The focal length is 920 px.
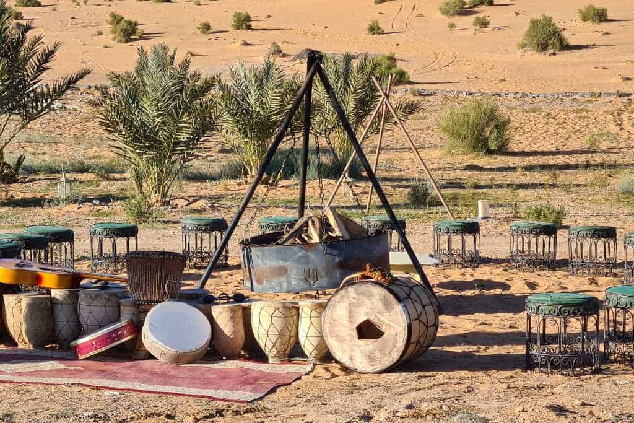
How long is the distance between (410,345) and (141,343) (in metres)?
2.14

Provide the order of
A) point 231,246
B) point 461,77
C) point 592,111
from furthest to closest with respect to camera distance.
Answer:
1. point 461,77
2. point 592,111
3. point 231,246

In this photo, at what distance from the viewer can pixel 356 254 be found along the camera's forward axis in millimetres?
7637

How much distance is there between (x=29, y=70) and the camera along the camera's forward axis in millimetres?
17828

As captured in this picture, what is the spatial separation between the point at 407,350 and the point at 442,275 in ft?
14.1

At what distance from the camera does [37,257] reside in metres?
11.1

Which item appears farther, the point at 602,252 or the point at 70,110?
the point at 70,110

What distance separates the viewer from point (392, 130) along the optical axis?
93.5 feet

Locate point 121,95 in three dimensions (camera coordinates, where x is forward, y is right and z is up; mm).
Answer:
(16891, -3601, 2128)

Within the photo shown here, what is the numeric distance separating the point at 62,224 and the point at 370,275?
9.30 metres

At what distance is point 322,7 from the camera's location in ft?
191

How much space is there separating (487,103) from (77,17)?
36.3 meters

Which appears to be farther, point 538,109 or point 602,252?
point 538,109

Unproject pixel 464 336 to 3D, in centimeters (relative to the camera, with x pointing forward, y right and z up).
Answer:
(802, 128, -109)

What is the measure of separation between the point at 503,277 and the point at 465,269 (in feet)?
2.30

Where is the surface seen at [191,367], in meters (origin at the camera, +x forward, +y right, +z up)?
(6.90, -0.94, -1.17)

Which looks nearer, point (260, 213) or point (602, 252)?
point (602, 252)

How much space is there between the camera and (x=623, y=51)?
4150 centimetres

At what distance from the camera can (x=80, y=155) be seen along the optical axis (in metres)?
24.3

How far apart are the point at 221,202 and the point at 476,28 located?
35.0m

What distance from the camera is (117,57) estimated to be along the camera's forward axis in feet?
148

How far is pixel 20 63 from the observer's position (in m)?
17.0

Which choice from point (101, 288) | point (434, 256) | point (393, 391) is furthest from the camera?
point (434, 256)
